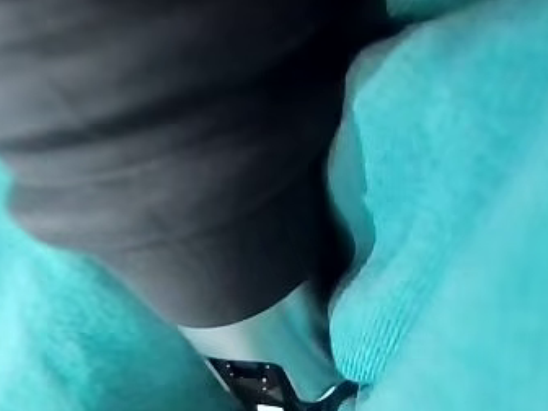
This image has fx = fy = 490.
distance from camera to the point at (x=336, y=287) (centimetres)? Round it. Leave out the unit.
7
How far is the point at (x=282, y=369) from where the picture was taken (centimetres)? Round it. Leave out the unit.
8
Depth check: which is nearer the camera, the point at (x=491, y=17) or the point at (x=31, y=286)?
point at (x=491, y=17)
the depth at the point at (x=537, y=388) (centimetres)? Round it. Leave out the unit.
5
